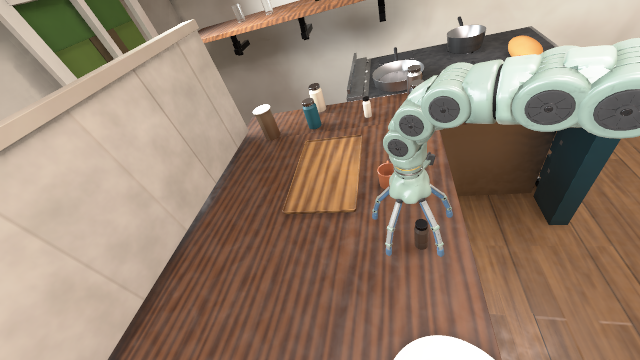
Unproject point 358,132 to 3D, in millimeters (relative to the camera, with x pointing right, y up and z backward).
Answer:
(198, 244, -1344)

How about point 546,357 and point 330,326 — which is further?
point 546,357

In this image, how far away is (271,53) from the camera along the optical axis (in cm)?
249.6

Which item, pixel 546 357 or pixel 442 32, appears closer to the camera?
pixel 546 357

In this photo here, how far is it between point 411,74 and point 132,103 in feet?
4.08

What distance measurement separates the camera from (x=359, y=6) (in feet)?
6.94

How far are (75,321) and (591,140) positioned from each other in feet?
6.95

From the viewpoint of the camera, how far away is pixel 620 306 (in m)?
1.30

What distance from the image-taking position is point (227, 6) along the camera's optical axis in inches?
89.49

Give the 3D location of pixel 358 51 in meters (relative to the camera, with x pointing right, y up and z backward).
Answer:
(0.346, 1.156, -2.355)

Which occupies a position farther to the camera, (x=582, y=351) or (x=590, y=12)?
(x=590, y=12)

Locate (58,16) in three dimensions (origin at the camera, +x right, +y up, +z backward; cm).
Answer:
(-142.0, 88.8, -142.2)

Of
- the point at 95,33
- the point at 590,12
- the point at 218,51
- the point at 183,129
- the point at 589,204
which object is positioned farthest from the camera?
the point at 218,51

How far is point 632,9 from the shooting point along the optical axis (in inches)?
73.15

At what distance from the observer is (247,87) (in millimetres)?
2792

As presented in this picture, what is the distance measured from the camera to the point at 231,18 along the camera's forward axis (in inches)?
91.97

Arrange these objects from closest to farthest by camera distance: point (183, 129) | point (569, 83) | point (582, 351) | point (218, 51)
point (569, 83)
point (183, 129)
point (582, 351)
point (218, 51)

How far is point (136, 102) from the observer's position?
3.008 feet

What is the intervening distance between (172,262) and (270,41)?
212.7 cm

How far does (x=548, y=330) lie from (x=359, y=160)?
1.29 metres

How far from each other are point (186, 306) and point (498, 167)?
194.2 centimetres

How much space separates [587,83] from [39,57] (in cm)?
201.2

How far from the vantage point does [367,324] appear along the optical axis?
27.35 inches
